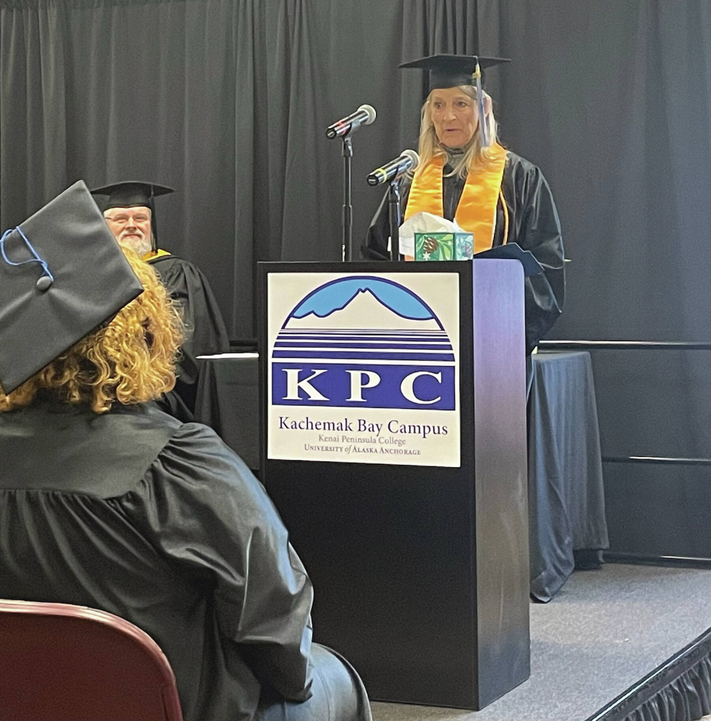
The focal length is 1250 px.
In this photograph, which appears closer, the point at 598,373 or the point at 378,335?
the point at 378,335

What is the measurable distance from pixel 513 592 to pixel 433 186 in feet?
5.47

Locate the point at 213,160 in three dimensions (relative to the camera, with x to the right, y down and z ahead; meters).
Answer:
(-0.66, -0.94, 5.86)

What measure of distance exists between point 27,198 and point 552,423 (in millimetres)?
3189

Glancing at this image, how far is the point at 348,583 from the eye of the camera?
304 cm

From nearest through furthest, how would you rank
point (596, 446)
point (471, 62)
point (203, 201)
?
point (471, 62) < point (596, 446) < point (203, 201)

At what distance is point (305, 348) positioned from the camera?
2.98 m

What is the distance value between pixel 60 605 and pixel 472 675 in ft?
5.45

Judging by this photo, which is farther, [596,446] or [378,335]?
[596,446]

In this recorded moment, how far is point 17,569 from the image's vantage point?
1779mm

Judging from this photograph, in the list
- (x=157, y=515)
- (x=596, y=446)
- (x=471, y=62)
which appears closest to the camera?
(x=157, y=515)

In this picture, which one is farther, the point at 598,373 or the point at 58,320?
the point at 598,373

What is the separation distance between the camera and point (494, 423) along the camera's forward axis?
9.76 ft

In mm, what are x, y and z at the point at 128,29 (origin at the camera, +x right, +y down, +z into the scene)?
(-1093, -1598, 6047)

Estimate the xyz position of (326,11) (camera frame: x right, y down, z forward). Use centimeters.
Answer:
(-13, -157, 562)

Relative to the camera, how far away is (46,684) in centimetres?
149

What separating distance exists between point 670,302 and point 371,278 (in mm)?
2467

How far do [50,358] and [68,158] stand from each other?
4.69 meters

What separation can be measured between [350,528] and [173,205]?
10.8ft

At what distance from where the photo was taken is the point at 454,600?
2.93 meters

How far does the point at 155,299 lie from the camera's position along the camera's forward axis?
6.46 ft

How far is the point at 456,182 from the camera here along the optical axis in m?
4.30

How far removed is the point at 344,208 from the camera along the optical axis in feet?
10.6
